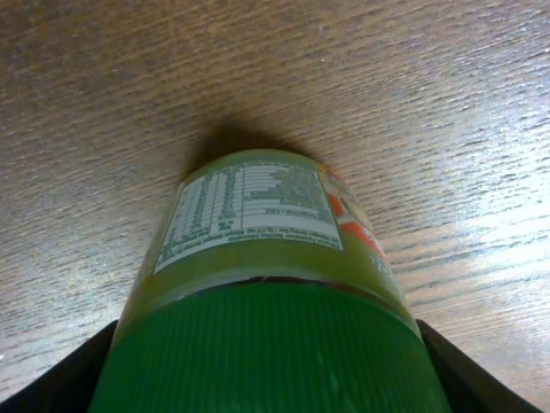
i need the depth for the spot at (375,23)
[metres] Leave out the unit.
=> 0.10
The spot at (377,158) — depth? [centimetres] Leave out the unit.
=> 12
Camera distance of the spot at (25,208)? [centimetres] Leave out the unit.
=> 12
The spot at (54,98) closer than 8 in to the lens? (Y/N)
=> Y
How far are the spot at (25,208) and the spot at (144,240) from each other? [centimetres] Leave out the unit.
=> 4
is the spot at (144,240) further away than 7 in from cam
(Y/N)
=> N
